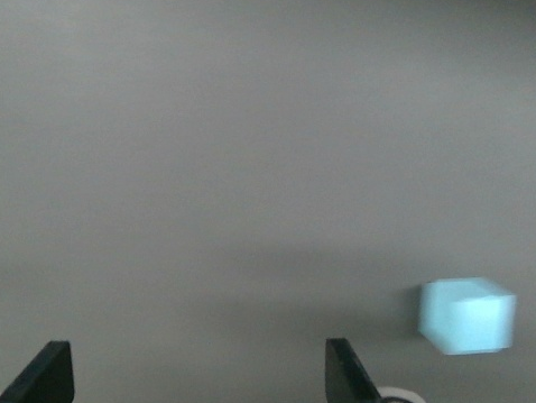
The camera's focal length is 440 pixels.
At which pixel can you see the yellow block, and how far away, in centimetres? I can't see the yellow block here.
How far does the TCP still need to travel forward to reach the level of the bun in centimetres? I'd need a view that shows the bun, and this one doesn't.
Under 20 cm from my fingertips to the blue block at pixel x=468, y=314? no
